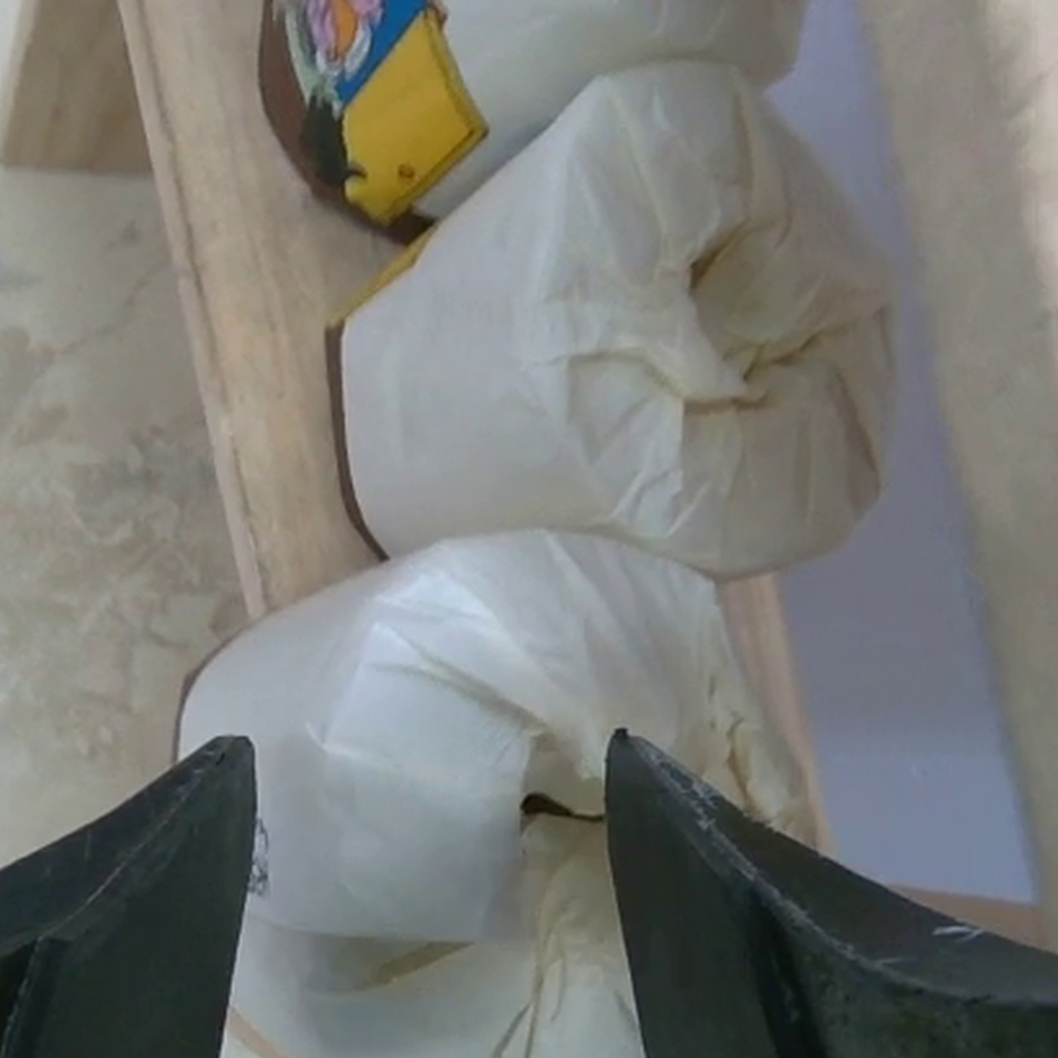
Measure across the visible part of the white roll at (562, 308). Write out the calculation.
True size ≈ 12.2 cm
Edge pixels: (375, 295), (886, 332)
Apparent size = √((886 - 375)² + (332 - 295)²) = 512 px
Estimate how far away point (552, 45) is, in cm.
21.7
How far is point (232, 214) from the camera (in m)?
0.28
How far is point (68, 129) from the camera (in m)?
0.44
